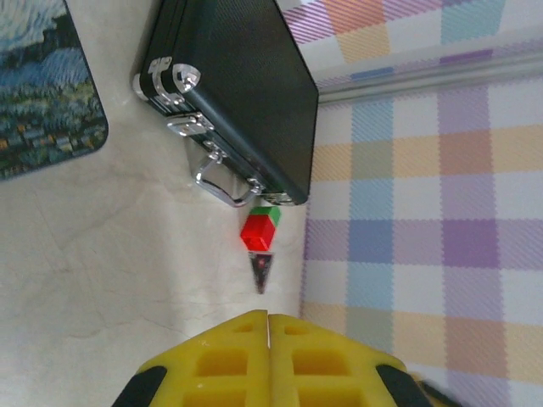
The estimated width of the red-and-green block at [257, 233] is 0.042 m.
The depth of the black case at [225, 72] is 0.293 m.
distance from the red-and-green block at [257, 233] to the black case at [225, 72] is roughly 0.212 m
